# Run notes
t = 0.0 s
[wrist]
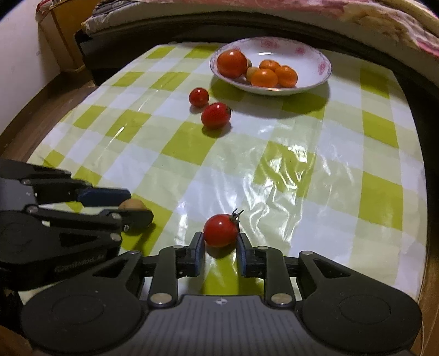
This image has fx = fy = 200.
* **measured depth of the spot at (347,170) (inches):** 7.2
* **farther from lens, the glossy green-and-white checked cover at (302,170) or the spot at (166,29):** spot at (166,29)
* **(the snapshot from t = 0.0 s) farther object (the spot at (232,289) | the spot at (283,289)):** spot at (232,289)
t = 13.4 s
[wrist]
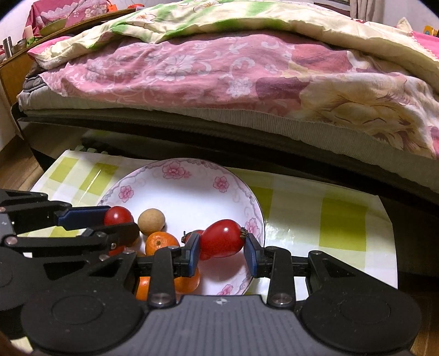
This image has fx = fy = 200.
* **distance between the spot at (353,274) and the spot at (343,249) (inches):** 5.2
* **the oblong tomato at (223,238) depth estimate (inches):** 5.1
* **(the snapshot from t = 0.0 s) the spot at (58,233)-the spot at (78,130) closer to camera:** spot at (58,233)
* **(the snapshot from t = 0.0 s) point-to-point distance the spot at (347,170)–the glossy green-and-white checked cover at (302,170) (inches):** 2.0
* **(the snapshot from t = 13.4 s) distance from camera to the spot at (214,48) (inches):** 7.0
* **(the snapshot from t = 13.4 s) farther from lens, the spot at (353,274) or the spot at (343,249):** spot at (343,249)
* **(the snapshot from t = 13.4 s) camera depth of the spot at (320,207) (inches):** 7.8
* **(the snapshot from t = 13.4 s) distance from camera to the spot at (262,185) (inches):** 8.6
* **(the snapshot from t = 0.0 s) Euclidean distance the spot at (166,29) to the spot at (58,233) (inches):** 20.8
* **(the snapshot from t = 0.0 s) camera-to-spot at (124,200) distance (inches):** 6.8
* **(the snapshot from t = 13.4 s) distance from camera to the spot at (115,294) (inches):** 2.0
